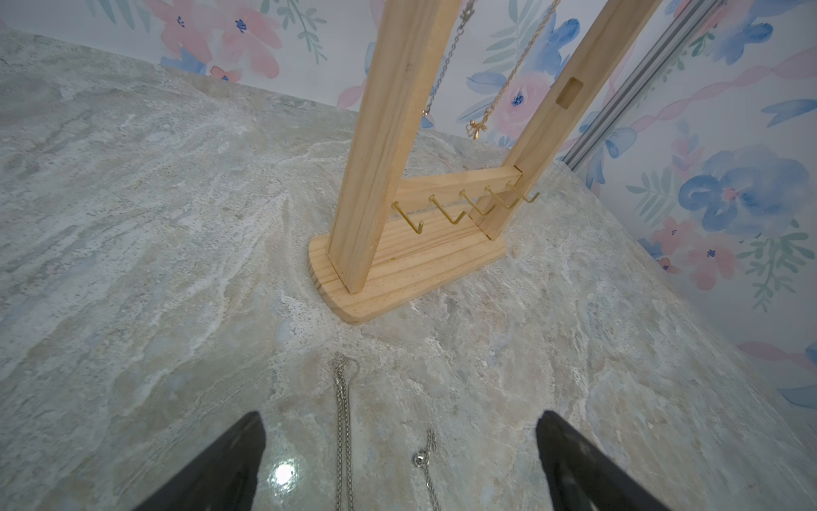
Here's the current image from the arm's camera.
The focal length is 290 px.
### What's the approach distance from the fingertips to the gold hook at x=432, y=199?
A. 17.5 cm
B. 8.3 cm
A

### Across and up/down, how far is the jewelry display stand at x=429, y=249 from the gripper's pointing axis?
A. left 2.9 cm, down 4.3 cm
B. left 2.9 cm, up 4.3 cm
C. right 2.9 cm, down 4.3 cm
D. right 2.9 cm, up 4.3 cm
C

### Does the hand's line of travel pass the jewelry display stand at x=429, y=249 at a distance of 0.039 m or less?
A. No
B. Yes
A

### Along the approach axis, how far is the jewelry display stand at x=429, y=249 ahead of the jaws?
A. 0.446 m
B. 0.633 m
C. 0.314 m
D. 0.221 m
D

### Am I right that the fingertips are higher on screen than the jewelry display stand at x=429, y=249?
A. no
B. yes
A

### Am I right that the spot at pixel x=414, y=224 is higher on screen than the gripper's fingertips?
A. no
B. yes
B

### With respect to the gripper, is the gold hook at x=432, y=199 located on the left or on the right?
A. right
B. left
A

